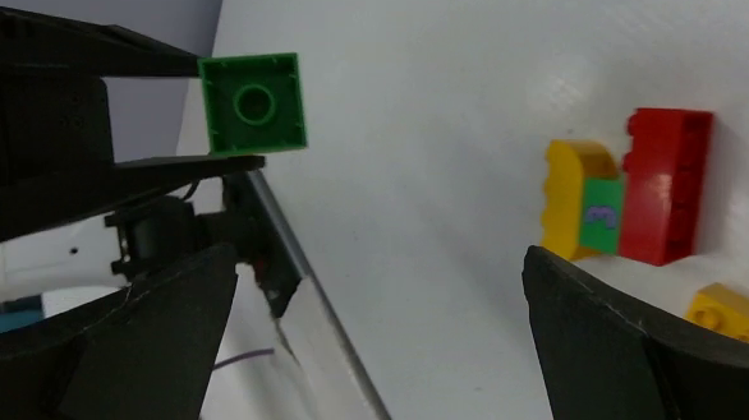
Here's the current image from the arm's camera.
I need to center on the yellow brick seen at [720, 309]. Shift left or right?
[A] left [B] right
[B]

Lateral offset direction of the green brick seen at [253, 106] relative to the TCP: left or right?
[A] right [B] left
[B]

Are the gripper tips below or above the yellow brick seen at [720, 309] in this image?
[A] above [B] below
[A]

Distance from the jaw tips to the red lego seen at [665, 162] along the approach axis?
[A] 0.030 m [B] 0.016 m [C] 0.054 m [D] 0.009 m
[C]

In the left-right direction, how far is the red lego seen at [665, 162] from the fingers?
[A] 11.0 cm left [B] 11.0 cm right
[B]

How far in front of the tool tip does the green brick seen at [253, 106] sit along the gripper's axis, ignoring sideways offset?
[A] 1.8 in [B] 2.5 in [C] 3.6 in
[A]

